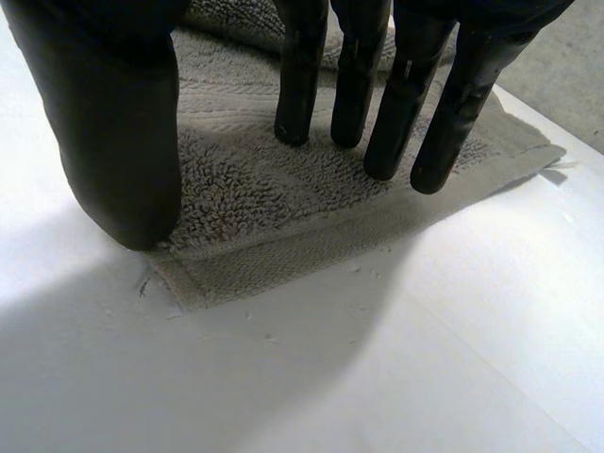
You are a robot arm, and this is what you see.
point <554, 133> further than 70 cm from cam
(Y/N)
N
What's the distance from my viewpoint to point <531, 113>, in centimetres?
Roughly 52.5 cm from the viewpoint.
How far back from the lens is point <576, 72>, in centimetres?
Approximately 50.0 cm.
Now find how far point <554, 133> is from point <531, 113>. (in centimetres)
It comes to 4.3 cm.
